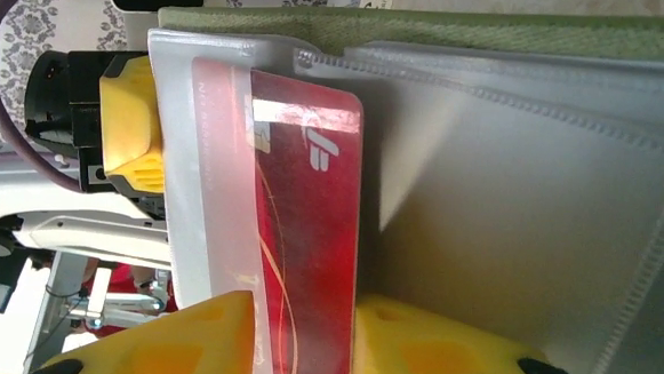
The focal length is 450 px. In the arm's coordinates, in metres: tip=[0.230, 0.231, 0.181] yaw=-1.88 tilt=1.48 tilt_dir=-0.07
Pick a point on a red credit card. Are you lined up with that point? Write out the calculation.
Red credit card: at (310, 244)
Spot straight below the gripper: (301, 314)
Gap right in the picture ≈ 0.020 m
Gap up in the picture ≈ 0.003 m
Picture right, in the arm's axes = (cos(yaw), sin(yaw)) = (cos(-1.88), sin(-1.88)) = (-0.304, -0.953)
Picture up, in the arm's axes = (-sin(yaw), cos(yaw)) = (0.953, -0.304)
Move = gap right * picture right + gap up * picture up = 0.020 * (-0.304, -0.953) + 0.003 * (0.953, -0.304) = (-0.003, -0.020) m
New position = tip + move = (0.230, 0.231) + (-0.003, -0.020) = (0.227, 0.211) m
Length of the move = sqrt((-0.003)^2 + (-0.020)^2) = 0.02022 m
Lined up (within 0.02 m)? 0.02022 >= 0.02, so no
